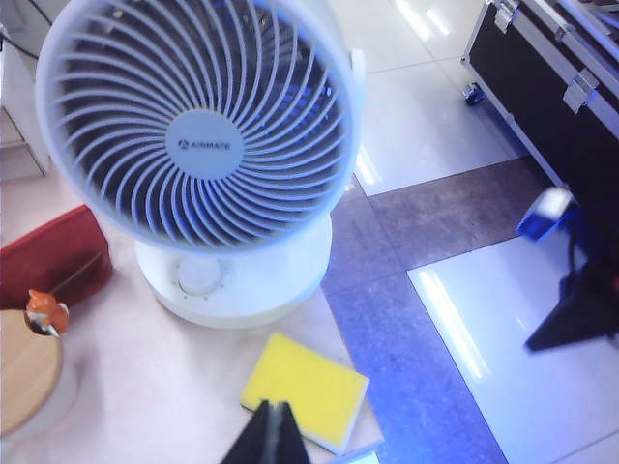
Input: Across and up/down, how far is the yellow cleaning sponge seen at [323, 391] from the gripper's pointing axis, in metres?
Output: Right 0.012 metres; down 0.236 metres.
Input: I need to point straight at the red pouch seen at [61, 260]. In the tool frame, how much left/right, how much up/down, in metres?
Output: Left 0.237 metres; down 0.147 metres.
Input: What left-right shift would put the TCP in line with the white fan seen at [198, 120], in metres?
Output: Left 0.062 metres.
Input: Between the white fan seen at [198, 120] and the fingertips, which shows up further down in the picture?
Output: The fingertips.
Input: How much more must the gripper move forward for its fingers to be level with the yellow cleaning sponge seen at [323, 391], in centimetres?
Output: 21.3 centimetres.
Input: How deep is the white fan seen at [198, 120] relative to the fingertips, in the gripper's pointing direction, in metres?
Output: 0.190 metres.
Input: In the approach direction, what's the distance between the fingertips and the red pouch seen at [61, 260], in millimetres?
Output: 287 millimetres.
